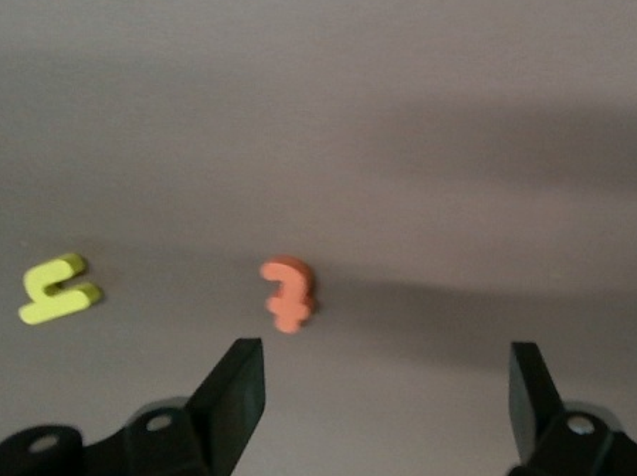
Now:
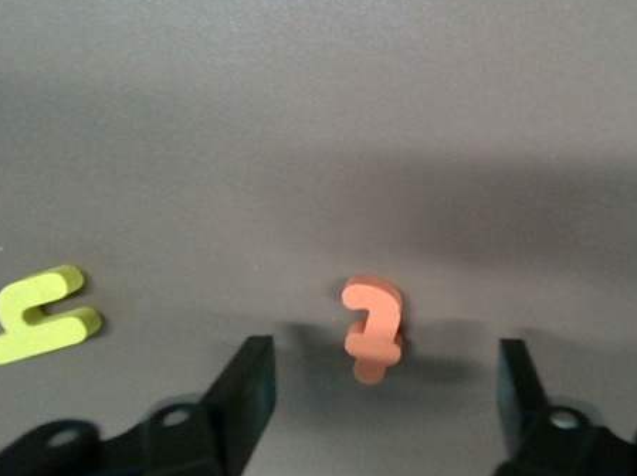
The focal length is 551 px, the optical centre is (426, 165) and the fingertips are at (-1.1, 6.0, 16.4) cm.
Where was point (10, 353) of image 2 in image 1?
[38, 316]
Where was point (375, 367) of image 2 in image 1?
[290, 321]
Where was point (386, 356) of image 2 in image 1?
[298, 313]
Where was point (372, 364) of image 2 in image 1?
[288, 319]
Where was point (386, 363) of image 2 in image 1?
[299, 318]
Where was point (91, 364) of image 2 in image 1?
[96, 323]
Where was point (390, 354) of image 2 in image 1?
[301, 312]
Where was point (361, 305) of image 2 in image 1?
[275, 277]
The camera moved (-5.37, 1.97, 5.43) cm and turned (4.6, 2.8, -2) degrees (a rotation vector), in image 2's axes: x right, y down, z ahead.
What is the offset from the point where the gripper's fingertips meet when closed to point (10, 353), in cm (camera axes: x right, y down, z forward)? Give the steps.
In image 1: (38, 316)
Lens distortion: small
Corrected for the turn = (38, 316) rotated by (-4.6, -2.8, 2) degrees = (-21, 356)
Parallax in x = -21 - 10 = -31 px
Pixels from centre = -21 - 426 = -447 px
Depth = (focal length * move right - pixels from centre * move ahead) / parallax = (551 * (-5.37) - (-447) * 5.43) / (-31) = (-2958.87 - (-2427.21)) / (-31) = -531.66 / (-31) = 17.2 cm
Right of the camera ~ -13.2 cm
Down from the camera ~ 5.9 cm
From the fingertips = (right, down, depth) - fingertips = (-13.2, 5.9, 17.2) - (-1.1, 6.0, 16.4) = (-12.1, -0.1, 0.8) cm
Between the fingers? no
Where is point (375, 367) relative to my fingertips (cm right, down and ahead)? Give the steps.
In image 1: (290, 321)
Lens distortion: small
Corrected for the turn = (290, 321) rotated by (-4.6, -2.8, 2) degrees = (251, 367)
Parallax in x = 251 - 375 = -124 px
Pixels from centre = 251 - 426 = -175 px
Depth = (focal length * move right - pixels from centre * move ahead) / parallax = (551 * (-5.37) - (-175) * 5.43) / (-124) = (-2958.87 - (-950.25)) / (-124) = -2008.62 / (-124) = 16.2 cm
Right of the camera = (x - centre x) * depth / focal length = (375 - 426) * 16.2 / 551 = -1.5 cm
Down from the camera = (y - centre y) * depth / focal length = (367 - 165) * 16.2 / 551 = 5.9 cm
From the fingertips = (right, down, depth) - fingertips = (-1.5, 5.9, 16.2) - (-1.1, 6.0, 16.4) = (-0.4, -0.1, -0.2) cm
Between the fingers? yes
